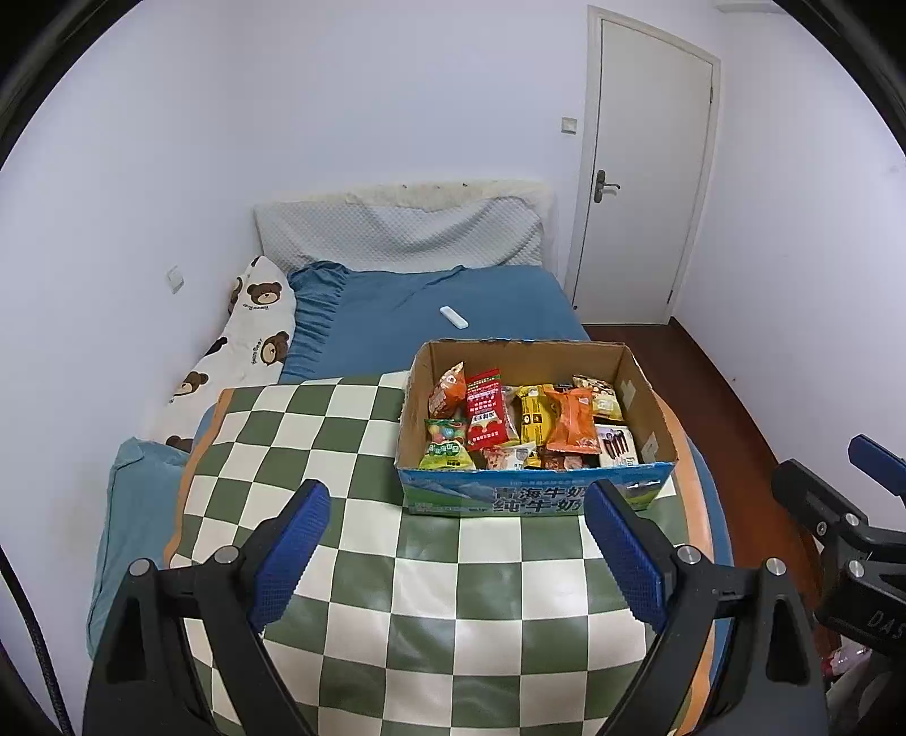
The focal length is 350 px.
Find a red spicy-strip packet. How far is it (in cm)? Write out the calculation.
Location: (482, 389)
Endpoints: (467, 411), (503, 406)
Apparent size = sqrt((503 - 467)**2 + (411 - 406)**2) = 36 px
True size ~ 5.4 cm
Depth = focal length * true size / apparent size = 350 * 5.4 / 36 = 52.5 cm
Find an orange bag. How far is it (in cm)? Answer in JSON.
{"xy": [573, 433], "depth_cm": 45.6}
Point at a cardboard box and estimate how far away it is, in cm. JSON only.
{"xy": [432, 491], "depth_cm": 39.1}
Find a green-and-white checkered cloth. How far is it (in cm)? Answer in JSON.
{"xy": [413, 624], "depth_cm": 34.0}
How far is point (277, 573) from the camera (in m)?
0.072
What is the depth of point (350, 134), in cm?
128.2
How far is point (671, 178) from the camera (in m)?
1.446
